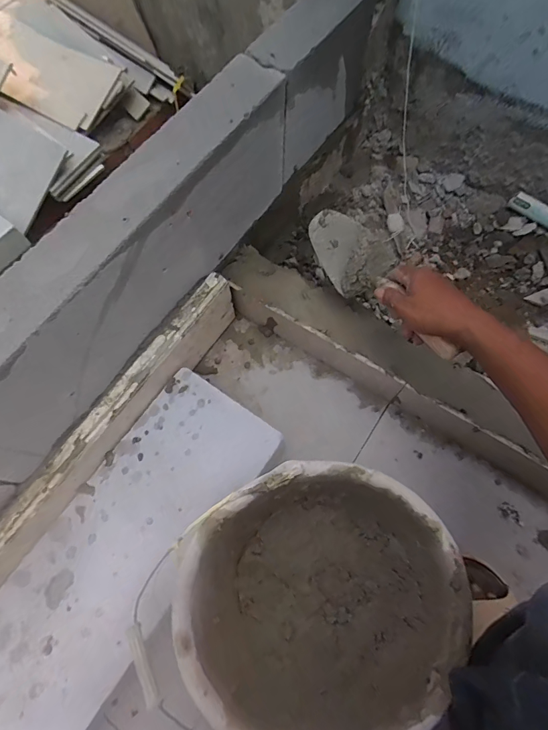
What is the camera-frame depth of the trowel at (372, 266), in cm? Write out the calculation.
Edges: (350, 217), (443, 358)
Physical span across the view ≈ 23.3 cm
Span in the image = sqrt((443 - 350)^2 + (358 - 217)^2) = 169 px
Focal length ≈ 390 px
Distance = focal length * physical span / span in the image = 390 * 23.3 / 169 = 53.8 cm
